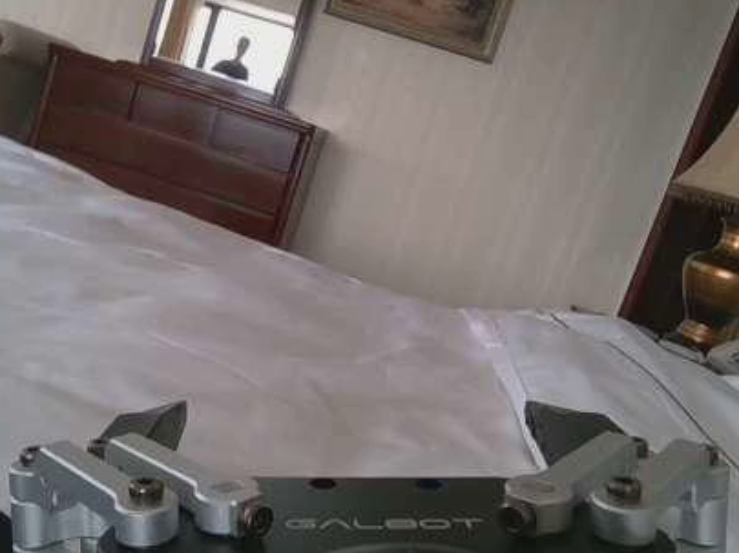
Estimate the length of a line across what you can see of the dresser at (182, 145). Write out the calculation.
True size ≈ 115.7 cm
Endpoints: (42, 99), (304, 186)
Size in the image = √((304 - 42)² + (186 - 99)²) = 276 px
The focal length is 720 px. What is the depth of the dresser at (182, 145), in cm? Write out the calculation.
Depth = focal length × true size / size in the image = 720 × 115.7 / 276 = 301.8 cm
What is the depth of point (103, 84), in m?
2.94
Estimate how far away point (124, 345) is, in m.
0.64
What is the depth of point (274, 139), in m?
2.90
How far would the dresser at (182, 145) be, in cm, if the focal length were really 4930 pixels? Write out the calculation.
Depth = focal length × true size / size in the image = 4930 × 115.7 / 276 = 2066.7 cm
